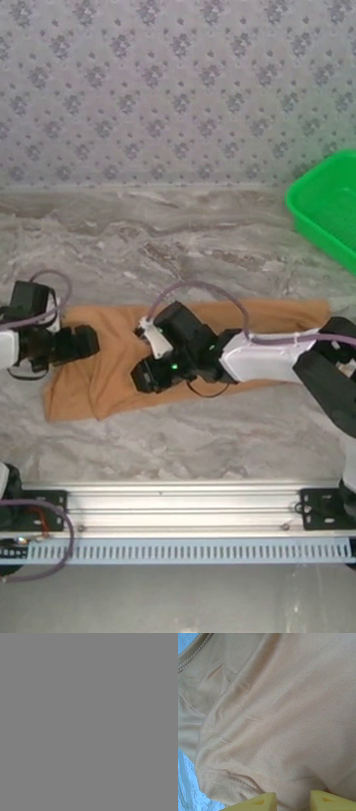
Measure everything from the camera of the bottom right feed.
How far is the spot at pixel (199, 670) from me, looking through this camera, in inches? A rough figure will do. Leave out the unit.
7
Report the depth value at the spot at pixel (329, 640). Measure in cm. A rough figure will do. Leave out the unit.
10
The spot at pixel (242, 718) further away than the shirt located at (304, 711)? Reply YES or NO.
YES
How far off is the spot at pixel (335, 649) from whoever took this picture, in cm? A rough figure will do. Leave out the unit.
9
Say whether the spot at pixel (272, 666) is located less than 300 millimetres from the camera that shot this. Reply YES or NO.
YES
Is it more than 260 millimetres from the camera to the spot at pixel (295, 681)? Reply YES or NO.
NO
